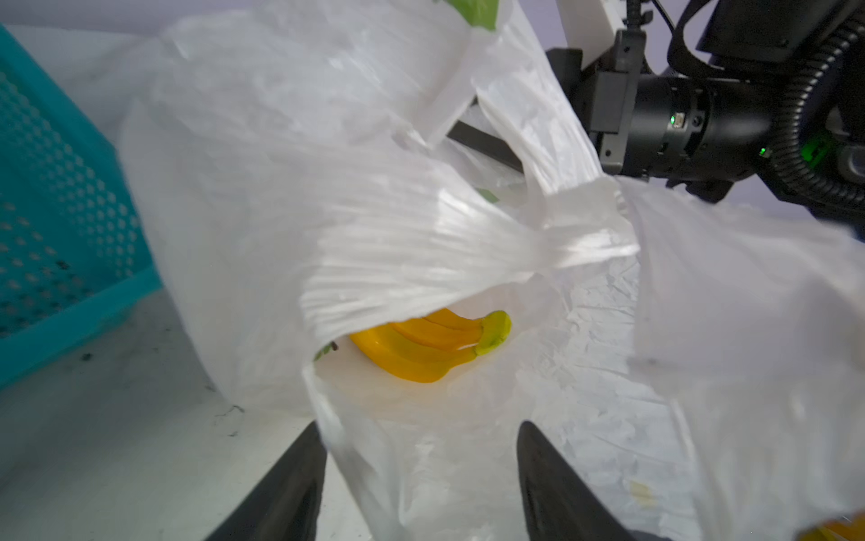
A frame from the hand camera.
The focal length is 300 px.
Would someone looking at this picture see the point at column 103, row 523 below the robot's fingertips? Yes
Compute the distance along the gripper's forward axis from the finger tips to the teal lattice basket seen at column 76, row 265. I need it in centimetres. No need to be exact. About 16 cm
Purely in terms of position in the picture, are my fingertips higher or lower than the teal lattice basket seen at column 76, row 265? Lower
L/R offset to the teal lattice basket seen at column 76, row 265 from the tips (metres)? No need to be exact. Left 0.27 m
